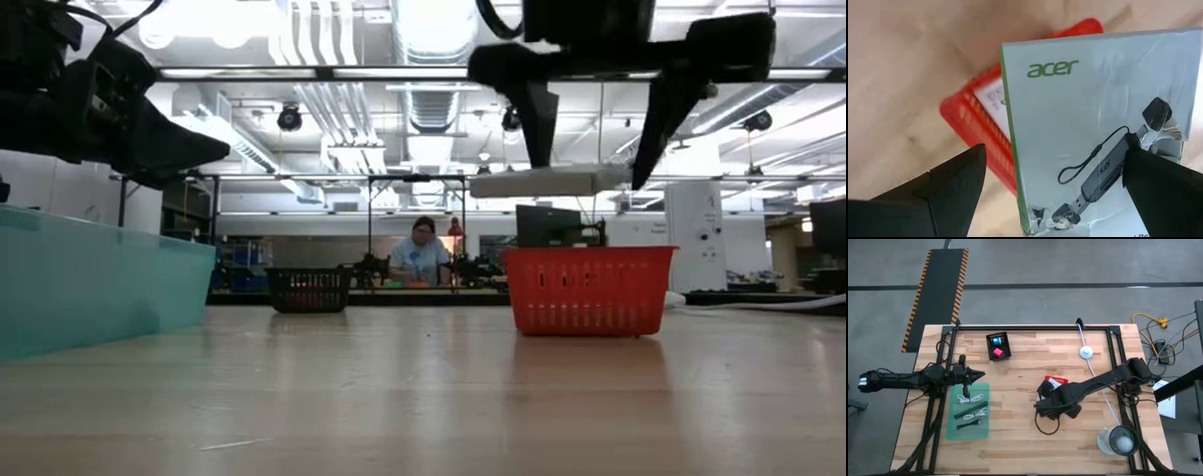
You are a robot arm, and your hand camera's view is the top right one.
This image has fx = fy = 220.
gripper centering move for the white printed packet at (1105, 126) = 1.9 centimeters right, 1.9 centimeters up
